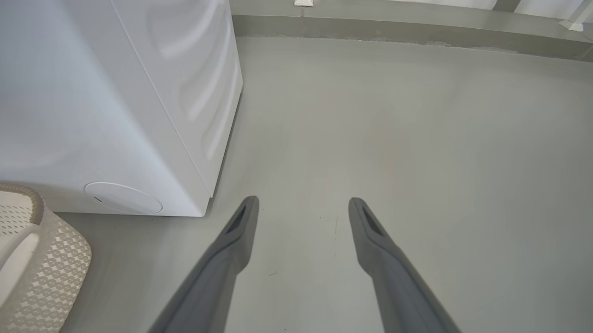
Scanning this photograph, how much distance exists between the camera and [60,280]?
0.294 meters

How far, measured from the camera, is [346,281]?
13.35 inches

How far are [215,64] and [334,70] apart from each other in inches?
15.92

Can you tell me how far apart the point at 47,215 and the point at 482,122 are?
86.6cm

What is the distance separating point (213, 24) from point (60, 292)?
0.474 meters

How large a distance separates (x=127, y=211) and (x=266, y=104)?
15.24 inches

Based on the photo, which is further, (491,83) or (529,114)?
(491,83)

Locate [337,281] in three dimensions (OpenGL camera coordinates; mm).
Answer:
(63, -176, -340)

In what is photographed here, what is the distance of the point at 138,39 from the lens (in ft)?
0.701

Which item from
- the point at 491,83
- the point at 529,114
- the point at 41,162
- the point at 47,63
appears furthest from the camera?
the point at 491,83

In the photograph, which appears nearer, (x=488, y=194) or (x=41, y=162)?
(x=41, y=162)

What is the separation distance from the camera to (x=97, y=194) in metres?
0.326

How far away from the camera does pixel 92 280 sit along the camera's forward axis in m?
0.347

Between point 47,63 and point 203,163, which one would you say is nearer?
point 47,63

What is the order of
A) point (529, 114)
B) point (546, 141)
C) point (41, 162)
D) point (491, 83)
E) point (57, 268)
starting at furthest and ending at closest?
point (491, 83) → point (529, 114) → point (546, 141) → point (57, 268) → point (41, 162)

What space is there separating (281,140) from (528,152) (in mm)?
578

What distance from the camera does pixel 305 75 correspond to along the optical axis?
67.8cm

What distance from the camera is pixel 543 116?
583mm

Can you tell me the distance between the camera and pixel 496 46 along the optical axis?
786 millimetres

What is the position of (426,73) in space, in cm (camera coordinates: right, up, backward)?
(40.6, 28.4, -69.3)

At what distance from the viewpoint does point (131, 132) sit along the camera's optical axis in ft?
0.736

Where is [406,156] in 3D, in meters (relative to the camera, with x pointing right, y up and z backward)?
(0.241, 0.018, -0.493)

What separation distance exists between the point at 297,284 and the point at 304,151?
10.52 inches
